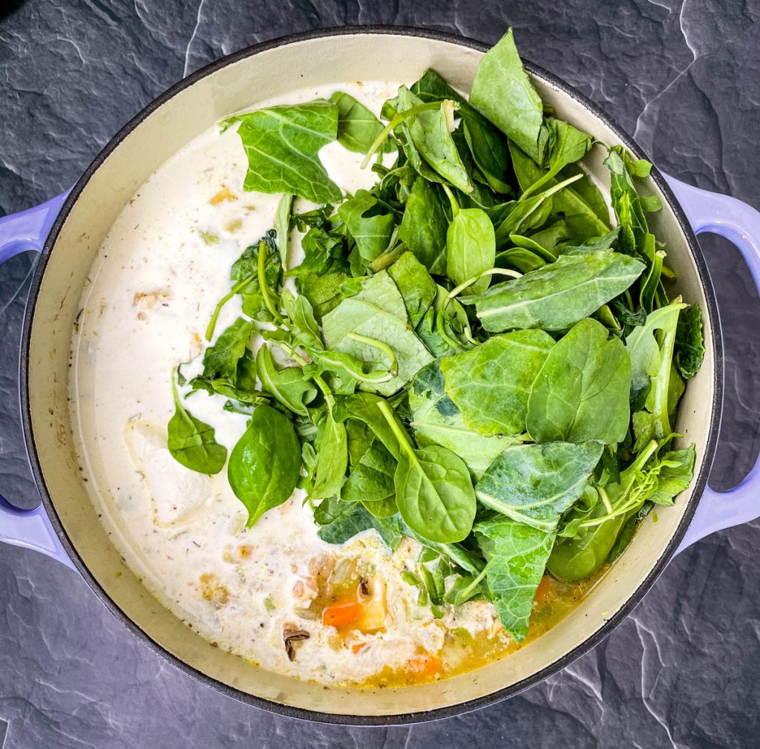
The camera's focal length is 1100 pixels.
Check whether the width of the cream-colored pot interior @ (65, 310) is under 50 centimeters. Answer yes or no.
Yes.
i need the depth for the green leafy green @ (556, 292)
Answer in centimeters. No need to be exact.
It's 38 centimeters away.
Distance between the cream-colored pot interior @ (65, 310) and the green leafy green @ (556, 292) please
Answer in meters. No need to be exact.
About 0.21 meters apart.
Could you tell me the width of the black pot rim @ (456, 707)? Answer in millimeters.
About 270 millimeters.
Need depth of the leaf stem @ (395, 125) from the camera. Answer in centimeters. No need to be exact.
Approximately 40 centimeters.
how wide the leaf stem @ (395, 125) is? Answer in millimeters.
Roughly 4 millimeters.
